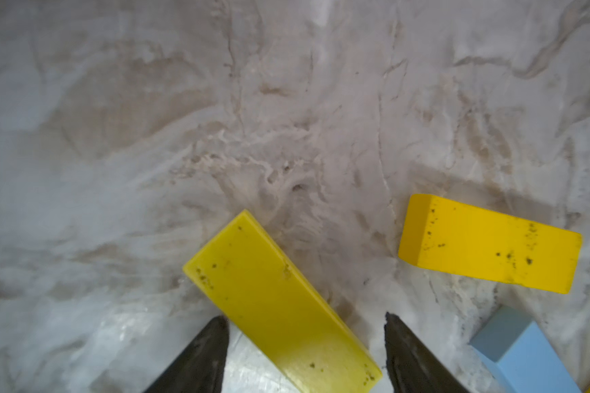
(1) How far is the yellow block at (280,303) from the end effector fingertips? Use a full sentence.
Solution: The distance from the fingertips to the yellow block at (280,303) is 1.5cm.
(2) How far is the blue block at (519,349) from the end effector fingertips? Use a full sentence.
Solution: The distance from the fingertips to the blue block at (519,349) is 11.1cm.
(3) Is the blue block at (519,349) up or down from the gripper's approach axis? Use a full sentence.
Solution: In the tool frame, pointing straight at the blue block at (519,349) requires the gripper to move down.
